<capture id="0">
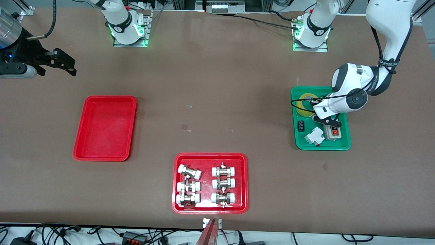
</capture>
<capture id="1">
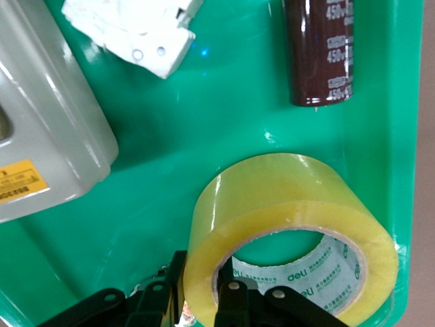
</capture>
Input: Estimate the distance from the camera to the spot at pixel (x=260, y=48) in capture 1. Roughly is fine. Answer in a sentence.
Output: The spot at pixel (x=260, y=48) in capture 1 sits about 0.13 m away.
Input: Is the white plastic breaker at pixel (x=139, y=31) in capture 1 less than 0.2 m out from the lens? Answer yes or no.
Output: yes
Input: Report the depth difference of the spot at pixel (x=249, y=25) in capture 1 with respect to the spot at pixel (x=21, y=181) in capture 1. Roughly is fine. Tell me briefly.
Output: 0.02 m more distance.
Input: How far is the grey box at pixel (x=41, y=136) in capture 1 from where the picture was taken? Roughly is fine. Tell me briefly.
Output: 0.10 m or so.
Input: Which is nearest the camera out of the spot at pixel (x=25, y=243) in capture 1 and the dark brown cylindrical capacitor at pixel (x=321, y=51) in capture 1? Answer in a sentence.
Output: The nearer one is the dark brown cylindrical capacitor at pixel (x=321, y=51) in capture 1.
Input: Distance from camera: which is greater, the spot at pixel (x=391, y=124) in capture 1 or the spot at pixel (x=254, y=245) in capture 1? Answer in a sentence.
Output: The spot at pixel (x=254, y=245) in capture 1 is deeper.
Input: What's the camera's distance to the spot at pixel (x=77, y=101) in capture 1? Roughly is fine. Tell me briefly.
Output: 0.12 m or so.
